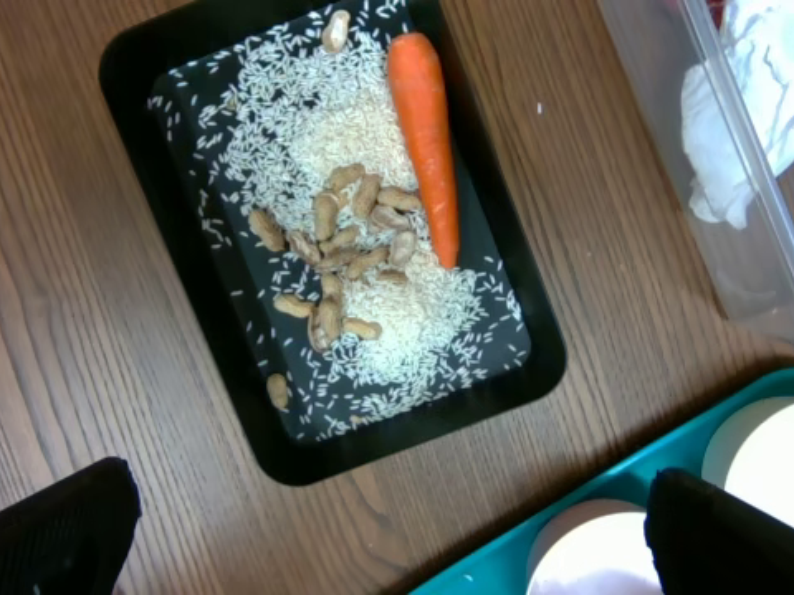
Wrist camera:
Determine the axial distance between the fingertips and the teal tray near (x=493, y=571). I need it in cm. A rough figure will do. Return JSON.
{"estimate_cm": 16}
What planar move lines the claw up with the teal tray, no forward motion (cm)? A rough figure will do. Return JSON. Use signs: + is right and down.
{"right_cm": 7, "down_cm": 24}
